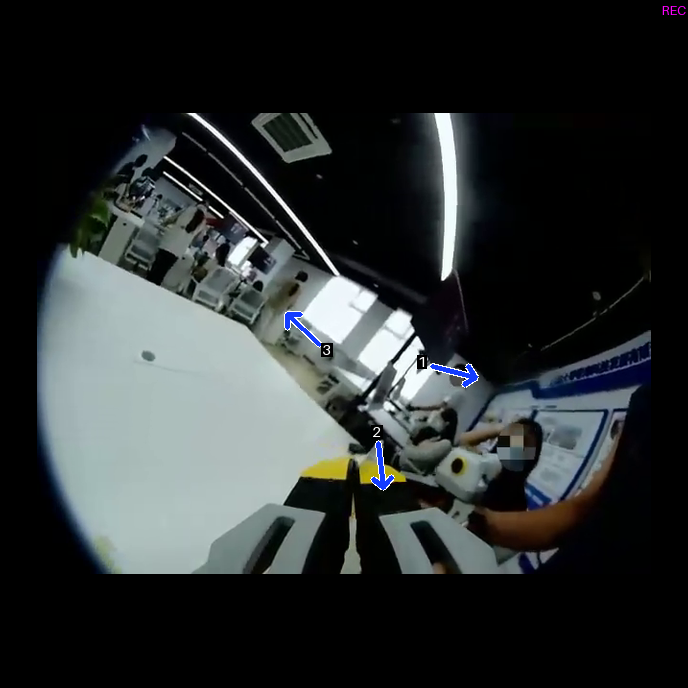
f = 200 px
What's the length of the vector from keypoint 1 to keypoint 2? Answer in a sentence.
Going straight from keypoint 1 to keypoint 2 covers 4.56 m.
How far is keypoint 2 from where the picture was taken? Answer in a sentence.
The camera is separated from keypoint 2 by 0.07 m.
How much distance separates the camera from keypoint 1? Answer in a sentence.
From where the picture was taken, keypoint 1 is about 3.82 m away.
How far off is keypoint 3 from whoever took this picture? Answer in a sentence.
Looking through the camera, keypoint 3 is about 3.83 m away.
